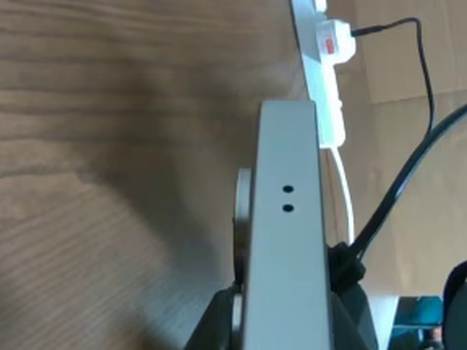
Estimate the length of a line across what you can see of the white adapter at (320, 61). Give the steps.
Actual size ≈ 5.8 cm
Edges: (304, 65), (352, 55)
Size in pixels = sqrt((352 - 304)^2 + (65 - 55)^2) = 49 px
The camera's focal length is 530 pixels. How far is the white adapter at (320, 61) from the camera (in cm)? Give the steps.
Depth = focal length * actual size / size in pixels = 530 * 5.8 / 49 = 62.7 cm
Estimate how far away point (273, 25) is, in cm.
56.2
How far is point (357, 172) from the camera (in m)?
0.87
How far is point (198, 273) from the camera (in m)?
0.35
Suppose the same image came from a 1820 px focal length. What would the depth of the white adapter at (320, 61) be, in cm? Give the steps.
Depth = focal length * actual size / size in pixels = 1820 * 5.8 / 49 = 215.4 cm
